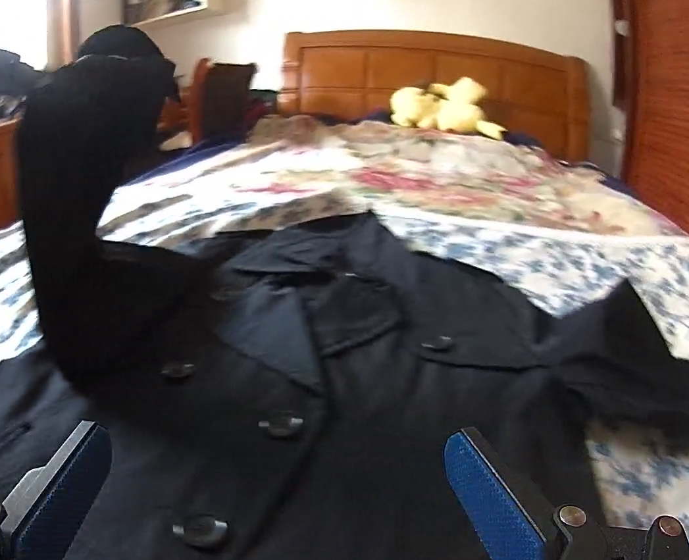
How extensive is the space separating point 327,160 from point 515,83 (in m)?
1.072

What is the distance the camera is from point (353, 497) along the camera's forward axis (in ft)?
0.627

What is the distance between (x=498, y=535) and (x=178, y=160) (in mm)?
1254

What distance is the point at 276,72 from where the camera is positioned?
1.894 meters

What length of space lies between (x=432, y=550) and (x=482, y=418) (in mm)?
112

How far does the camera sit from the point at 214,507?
172 millimetres

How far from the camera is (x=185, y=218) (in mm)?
616

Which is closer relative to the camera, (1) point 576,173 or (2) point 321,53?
(1) point 576,173

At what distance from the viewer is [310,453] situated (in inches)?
8.71

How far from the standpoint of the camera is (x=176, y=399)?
251 millimetres

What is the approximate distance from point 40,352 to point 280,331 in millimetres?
212

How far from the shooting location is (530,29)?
59.21 inches

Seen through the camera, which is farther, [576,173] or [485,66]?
[485,66]

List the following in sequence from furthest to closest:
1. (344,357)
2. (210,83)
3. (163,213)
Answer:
(210,83) → (163,213) → (344,357)

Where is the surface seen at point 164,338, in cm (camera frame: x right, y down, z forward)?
(-15.3, 4.9, 32.0)

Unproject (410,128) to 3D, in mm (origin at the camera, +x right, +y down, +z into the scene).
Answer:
(278, -599, 1524)

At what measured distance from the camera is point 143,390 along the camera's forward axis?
255mm

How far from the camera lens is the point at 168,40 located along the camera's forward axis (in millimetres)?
1900

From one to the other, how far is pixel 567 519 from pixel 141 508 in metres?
0.190

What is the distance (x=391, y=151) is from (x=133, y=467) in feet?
4.447

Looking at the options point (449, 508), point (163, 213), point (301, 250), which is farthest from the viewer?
point (163, 213)

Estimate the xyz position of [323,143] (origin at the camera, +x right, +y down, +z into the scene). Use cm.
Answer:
(-6.5, -49.8, 141.8)

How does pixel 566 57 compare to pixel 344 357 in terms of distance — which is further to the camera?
pixel 566 57
